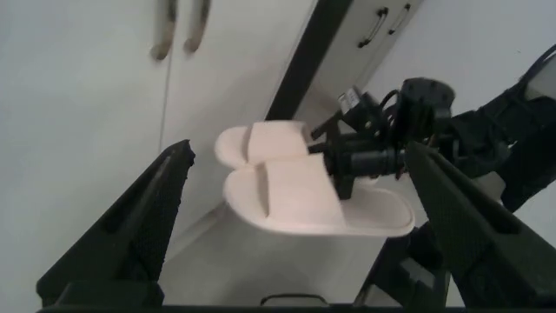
distance from camera to the spot at pixel x=140, y=35, in centimetres?
21.7 centimeters
If you stretched a string from the spot at pixel x=266, y=33 straight to the spot at pixel x=140, y=35, how long would it be, in centimetres?
19.3 centimeters
Less than 50 centimeters from the camera: is that where the spot at pixel x=151, y=109 is? (yes/no)
Yes
Distance of the spot at pixel x=242, y=69 from the lens, in centimetres?
36.9 centimeters
Depth reading at the spot at pixel x=266, y=33, in centimetres?
37.2 centimeters
At what distance from the camera does the spot at pixel x=111, y=196 appear, in centimetres?
27.9 centimeters
More than 20 centimeters between the camera and the spot at pixel x=263, y=35? (yes/no)
Yes
